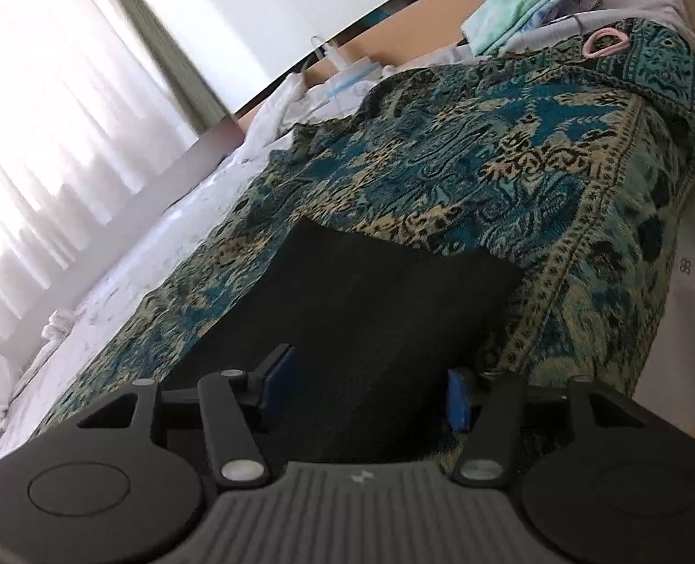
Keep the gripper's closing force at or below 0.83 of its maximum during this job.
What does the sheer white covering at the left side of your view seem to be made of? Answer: It seems to be made of thin, light-coloured fabric.
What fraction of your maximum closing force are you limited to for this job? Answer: 0.83 of the maximum
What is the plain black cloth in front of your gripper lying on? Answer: It is lying on a patterned cloth in blue, green and tan.
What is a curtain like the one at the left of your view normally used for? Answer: It is normally used to cover a window, softening the light and giving privacy.
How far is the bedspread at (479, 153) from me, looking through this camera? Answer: 24.5 centimeters
